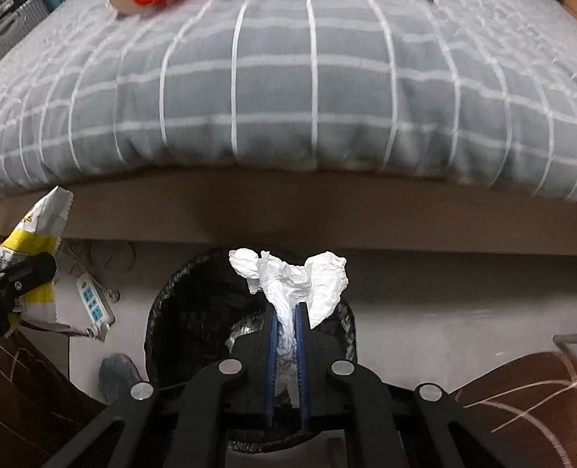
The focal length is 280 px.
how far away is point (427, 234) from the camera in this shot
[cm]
31.3 cm.
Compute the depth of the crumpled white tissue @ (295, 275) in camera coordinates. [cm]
12.7 cm.
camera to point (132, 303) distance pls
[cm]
62.0 cm.
